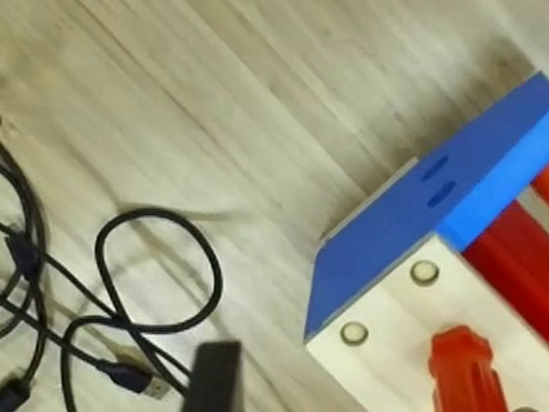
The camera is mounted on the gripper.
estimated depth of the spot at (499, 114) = 41.2 centimeters.
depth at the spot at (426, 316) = 36.4 centimeters.
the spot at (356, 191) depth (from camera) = 47.5 centimeters.
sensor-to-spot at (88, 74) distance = 47.0 centimeters.
